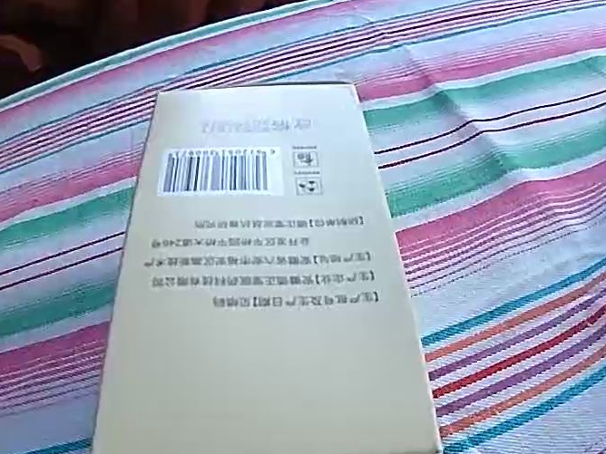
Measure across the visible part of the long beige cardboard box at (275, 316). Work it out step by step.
Actual size ≈ 5.0 cm
Edge pixels: (109, 322), (415, 312)
Apparent size = √((415 − 109)² + (322 − 312)²) = 306 px
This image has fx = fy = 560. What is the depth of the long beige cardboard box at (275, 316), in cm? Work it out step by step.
Distance = focal length × actual size ÷ apparent size = 560 × 5.0 ÷ 306 = 9.2 cm
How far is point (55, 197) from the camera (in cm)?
21.1
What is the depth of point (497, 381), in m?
0.125
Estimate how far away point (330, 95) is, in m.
0.125
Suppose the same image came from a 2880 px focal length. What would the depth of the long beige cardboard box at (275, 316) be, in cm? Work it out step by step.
Distance = focal length × actual size ÷ apparent size = 2880 × 5.0 ÷ 306 = 47.1 cm
